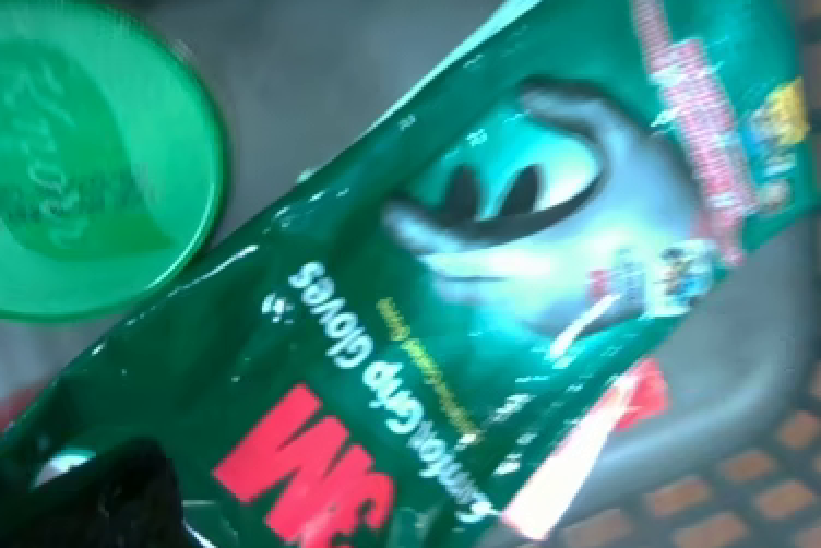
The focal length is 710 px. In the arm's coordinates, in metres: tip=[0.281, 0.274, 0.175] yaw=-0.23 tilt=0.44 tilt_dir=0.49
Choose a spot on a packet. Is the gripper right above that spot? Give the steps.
Packet: at (363, 367)
Going straight down, the gripper lands at: (390, 290)
Gap right in the image ~ -0.008 m
Gap up in the image ~ -0.020 m
Image right, in the arm's axes = (cos(yaw), sin(yaw)) = (cos(-0.23), sin(-0.23)) = (0.974, -0.228)
Image up, in the arm's axes = (-sin(yaw), cos(yaw)) = (0.228, 0.974)
Move = gap right * image right + gap up * image up = -0.008 * (0.974, -0.228) + (-0.020) * (0.228, 0.974) = (-0.012, -0.018) m
New position = tip + move = (0.281, 0.274) + (-0.012, -0.018) = (0.269, 0.256) m
Length of the move = sqrt((-0.012)**2 + (-0.018)**2) = 0.022 m
Lined up (within 0.02 m)? 0.022 >= 0.02, so no
